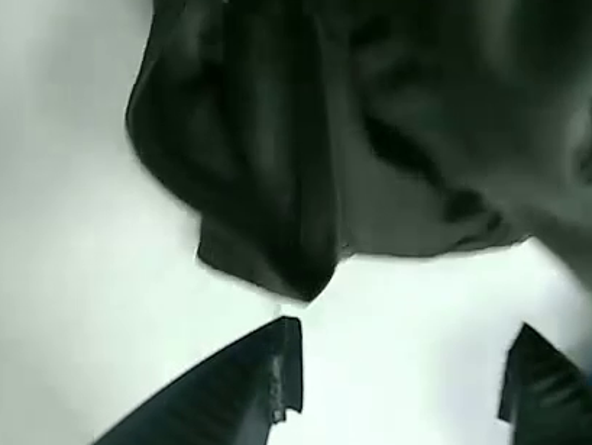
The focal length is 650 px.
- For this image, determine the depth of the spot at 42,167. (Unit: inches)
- ~8.4 in
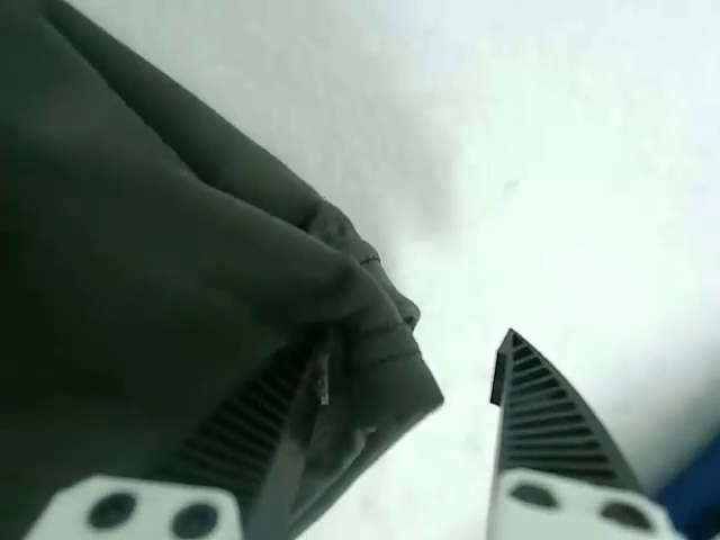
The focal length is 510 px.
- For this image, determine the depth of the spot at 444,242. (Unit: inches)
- ~5.9 in
